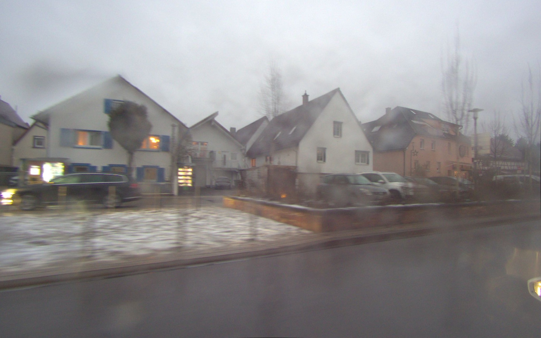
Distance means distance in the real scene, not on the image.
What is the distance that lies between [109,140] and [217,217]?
14.6m

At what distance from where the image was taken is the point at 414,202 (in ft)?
27.7

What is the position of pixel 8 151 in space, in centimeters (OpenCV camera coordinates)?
(-2626, -190, 2755)

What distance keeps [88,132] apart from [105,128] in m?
1.06

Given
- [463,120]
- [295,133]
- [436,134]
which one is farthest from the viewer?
[436,134]

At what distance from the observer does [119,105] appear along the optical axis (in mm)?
17124

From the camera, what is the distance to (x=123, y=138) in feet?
56.9

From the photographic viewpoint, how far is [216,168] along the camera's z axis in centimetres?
3667

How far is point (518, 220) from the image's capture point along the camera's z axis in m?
8.96

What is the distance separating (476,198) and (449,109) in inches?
130

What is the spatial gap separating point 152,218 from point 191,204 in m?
3.46

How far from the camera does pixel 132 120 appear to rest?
17589mm

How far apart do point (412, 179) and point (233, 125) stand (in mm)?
39503

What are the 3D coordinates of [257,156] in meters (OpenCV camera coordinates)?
(-1.84, -1.68, 33.09)

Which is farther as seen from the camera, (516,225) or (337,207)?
(516,225)

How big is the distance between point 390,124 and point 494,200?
100 feet

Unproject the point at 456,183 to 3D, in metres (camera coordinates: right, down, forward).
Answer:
(7.18, 0.47, 10.84)

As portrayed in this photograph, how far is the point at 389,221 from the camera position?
7478 mm

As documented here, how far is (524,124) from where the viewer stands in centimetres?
1383

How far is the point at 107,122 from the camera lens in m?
17.3

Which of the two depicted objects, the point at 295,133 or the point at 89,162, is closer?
the point at 89,162

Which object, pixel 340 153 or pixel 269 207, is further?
pixel 340 153

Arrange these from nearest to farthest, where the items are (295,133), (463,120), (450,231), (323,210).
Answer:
(323,210)
(450,231)
(463,120)
(295,133)
